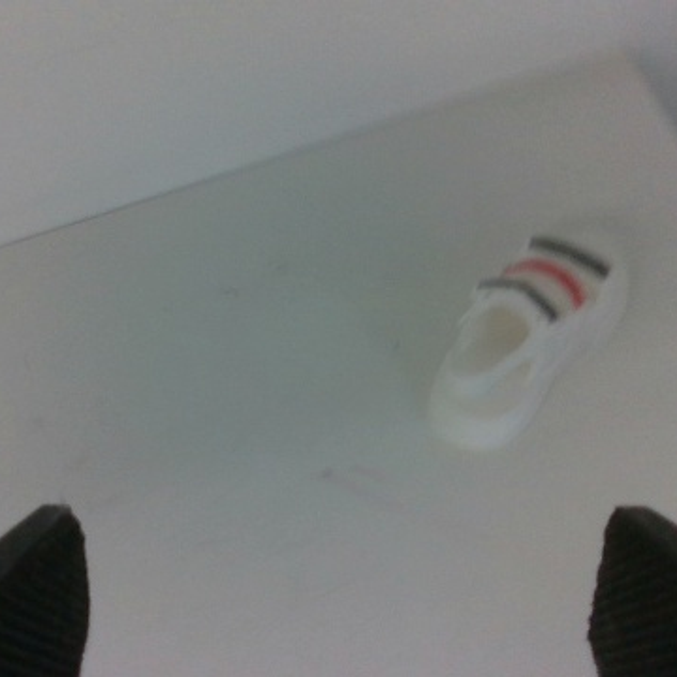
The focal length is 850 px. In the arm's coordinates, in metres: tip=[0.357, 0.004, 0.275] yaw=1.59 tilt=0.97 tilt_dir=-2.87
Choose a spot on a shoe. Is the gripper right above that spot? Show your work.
Shoe: at (548, 309)
Where the gripper would land: below the image
Offset right in the image: about 0.030 m
Offset up in the image: about 0.194 m
Image right, in the arm's axes = (cos(yaw), sin(yaw)) = (cos(1.59), sin(1.59)) = (-0.019, 1.000)
Image up, in the arm's axes = (-sin(yaw), cos(yaw)) = (-1.000, -0.019)
Move = offset right * image right + offset up * image up = 0.030 * (-0.019, 1.000) + 0.194 * (-1.000, -0.019) = (-0.195, 0.026) m
Goal = tip + move = (0.357, 0.004) + (-0.195, 0.026) = (0.162, 0.030) m
Distance to move = sqrt((-0.195)^2 + 0.026^2) = 0.197 m
Lined up (within 0.02 m)? 0.197 >= 0.02, so no
